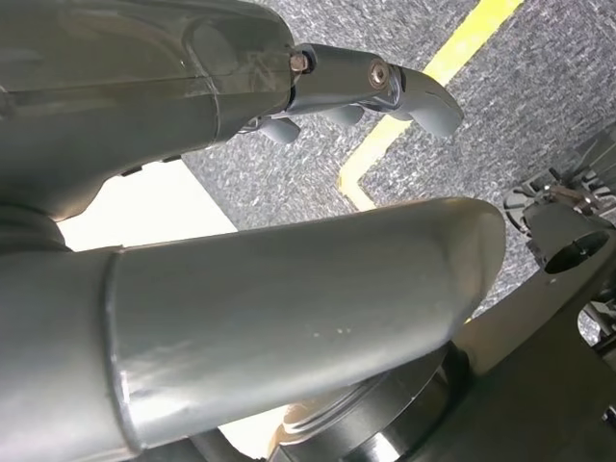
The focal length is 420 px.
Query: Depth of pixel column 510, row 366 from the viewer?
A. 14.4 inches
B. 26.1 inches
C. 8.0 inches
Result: C
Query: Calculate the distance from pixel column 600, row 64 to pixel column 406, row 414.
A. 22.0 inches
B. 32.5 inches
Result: A
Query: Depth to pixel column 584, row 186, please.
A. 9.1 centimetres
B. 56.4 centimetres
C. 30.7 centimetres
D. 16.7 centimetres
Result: B
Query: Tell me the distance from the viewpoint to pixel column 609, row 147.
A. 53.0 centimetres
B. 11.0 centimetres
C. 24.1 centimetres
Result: A
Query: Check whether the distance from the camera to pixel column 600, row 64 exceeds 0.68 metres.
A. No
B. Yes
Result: A
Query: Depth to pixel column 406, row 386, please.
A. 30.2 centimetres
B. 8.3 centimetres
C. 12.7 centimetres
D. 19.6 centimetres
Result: D
